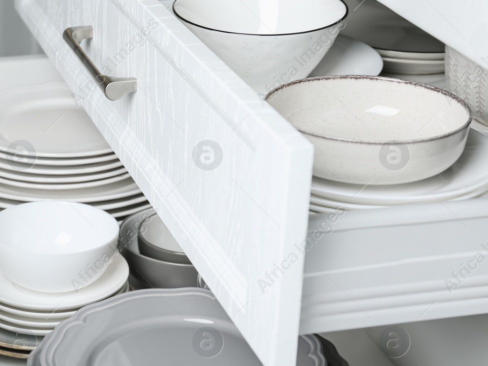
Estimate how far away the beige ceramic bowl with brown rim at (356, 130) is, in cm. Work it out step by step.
Edges: (271, 106), (469, 106)
Actual size ≈ 18.5 cm
Size in the image = 469 - 271 = 198 px
Focal length ≈ 1750 px
Distance from the camera = focal length · actual size / size in the image = 1750 · 18.5 / 198 = 163.5 cm
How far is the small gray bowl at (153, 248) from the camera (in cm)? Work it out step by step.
Edges: (132, 214), (181, 287)
Actual size ≈ 9.5 cm
Size in the image = √((181 - 132)² + (287 - 214)²) = 88 px
Distance from the camera = focal length · actual size / size in the image = 1750 · 9.5 / 88 = 188.9 cm
